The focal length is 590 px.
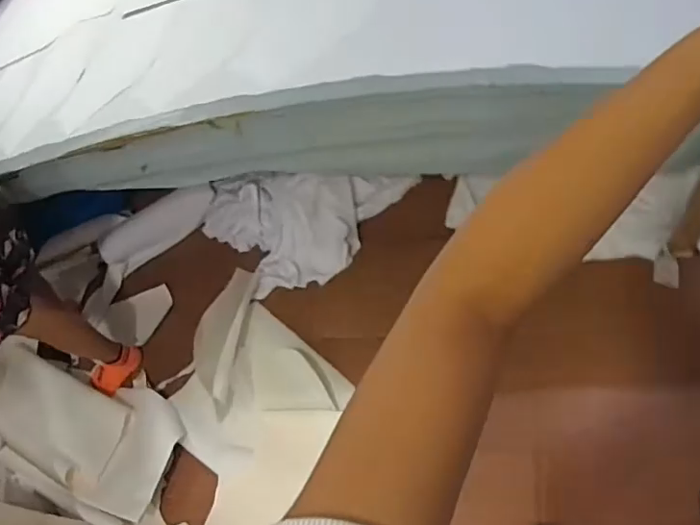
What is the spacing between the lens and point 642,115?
27.6cm

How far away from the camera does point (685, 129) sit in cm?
27.4

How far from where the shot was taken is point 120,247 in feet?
6.498

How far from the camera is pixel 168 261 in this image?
6.389 ft

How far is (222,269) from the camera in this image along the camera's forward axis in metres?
1.821

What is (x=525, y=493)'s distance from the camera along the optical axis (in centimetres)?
130.2

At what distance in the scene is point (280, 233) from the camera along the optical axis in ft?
5.818

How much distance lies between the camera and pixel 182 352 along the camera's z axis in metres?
1.750
